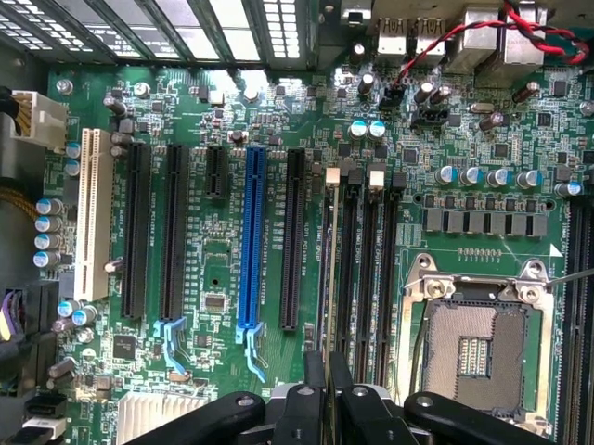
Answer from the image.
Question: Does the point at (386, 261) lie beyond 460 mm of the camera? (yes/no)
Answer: no

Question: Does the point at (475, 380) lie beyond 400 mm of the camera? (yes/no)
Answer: no

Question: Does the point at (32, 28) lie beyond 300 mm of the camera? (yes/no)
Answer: no

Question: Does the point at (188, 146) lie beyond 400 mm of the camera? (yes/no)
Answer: no

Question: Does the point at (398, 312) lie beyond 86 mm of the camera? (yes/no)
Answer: yes

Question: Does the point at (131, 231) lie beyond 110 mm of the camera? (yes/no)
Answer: yes

